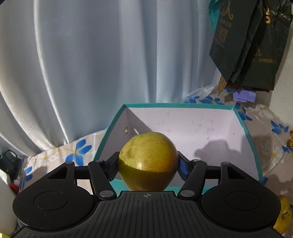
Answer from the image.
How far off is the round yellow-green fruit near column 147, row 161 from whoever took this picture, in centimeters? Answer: 10.8 centimeters
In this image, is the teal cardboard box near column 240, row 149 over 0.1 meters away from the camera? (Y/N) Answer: Y
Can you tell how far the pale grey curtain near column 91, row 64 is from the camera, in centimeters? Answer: 32.3 centimeters
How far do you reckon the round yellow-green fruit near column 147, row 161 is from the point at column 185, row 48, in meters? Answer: 0.424 meters
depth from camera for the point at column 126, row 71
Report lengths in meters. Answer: 0.395 meters
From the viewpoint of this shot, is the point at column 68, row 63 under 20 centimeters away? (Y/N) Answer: N
